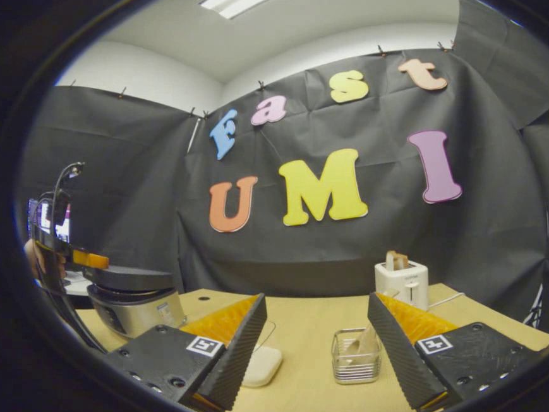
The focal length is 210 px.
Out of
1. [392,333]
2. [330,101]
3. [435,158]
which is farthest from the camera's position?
[330,101]

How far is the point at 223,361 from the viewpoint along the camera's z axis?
0.202ft

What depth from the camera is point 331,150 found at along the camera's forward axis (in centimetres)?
84.2

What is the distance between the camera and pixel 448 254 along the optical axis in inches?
20.93

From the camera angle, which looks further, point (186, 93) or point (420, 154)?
point (186, 93)

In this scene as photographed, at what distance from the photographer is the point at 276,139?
3.377 feet

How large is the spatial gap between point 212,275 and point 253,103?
4.101 ft

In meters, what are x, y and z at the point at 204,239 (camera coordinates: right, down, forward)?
(-0.417, 0.208, 1.161)

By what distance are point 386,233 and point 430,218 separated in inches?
6.92

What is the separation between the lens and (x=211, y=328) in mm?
91

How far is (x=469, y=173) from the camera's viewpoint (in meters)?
0.495

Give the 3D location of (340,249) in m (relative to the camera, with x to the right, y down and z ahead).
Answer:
(0.246, 0.184, 0.744)

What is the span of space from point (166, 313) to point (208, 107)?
2.231 meters

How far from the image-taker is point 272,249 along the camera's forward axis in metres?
0.910

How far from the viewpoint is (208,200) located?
1255 millimetres

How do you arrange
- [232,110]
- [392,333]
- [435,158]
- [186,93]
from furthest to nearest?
[186,93], [232,110], [435,158], [392,333]

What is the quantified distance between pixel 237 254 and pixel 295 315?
1.605ft

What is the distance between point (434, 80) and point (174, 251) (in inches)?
71.55

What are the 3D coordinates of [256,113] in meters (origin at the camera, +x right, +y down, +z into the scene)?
(-0.132, -0.649, 1.179)

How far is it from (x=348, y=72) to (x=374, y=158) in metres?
0.631

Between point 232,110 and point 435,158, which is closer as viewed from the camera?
point 435,158

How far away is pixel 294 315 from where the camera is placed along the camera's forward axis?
62.6 centimetres

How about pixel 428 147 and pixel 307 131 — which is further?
pixel 307 131
